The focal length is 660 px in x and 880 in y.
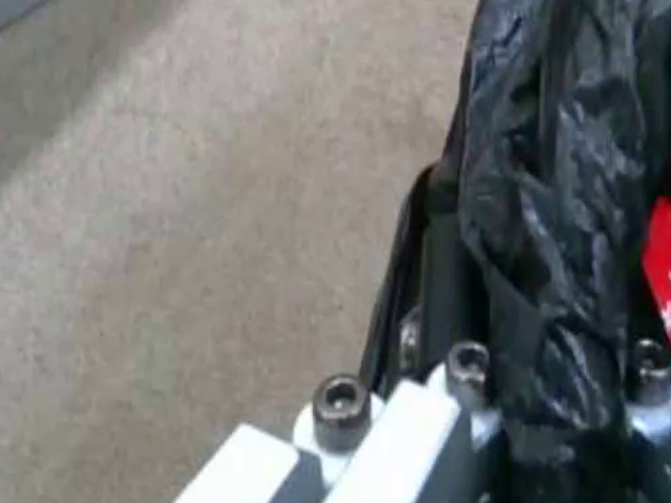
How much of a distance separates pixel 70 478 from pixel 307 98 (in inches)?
10.26

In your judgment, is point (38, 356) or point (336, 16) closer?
point (38, 356)

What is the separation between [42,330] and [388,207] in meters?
0.242

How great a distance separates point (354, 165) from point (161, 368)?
0.177 metres

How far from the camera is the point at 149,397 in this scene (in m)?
0.458

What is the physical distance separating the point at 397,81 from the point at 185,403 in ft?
0.825

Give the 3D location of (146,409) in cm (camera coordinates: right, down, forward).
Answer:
(-11.8, 7.6, 45.6)

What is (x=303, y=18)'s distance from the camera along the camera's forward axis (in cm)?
57.0

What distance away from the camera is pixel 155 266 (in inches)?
19.31

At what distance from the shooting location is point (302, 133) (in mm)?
530

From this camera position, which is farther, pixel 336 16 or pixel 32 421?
pixel 336 16

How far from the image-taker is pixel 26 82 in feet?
1.768

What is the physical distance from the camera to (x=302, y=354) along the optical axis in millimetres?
469

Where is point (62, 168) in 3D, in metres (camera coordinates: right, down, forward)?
(-0.194, -0.046, 0.515)

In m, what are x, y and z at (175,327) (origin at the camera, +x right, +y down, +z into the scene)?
(-0.106, 0.038, 0.475)

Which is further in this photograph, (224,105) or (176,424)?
(224,105)

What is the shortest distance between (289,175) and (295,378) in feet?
0.401

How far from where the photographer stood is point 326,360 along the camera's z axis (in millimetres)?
468

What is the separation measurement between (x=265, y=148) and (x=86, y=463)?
0.203 meters

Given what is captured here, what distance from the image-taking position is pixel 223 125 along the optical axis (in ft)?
1.743

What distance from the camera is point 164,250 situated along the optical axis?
49.5cm
